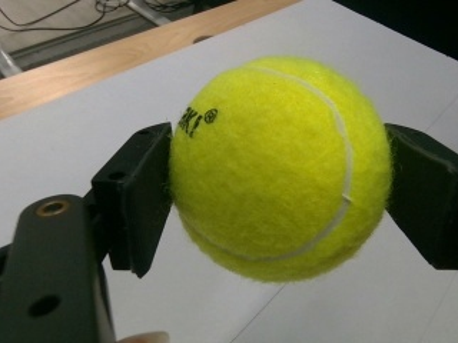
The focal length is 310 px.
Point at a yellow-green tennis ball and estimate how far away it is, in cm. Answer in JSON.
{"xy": [279, 160], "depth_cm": 6.2}
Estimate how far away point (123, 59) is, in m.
0.425
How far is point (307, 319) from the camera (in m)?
0.216
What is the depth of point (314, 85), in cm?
6.7
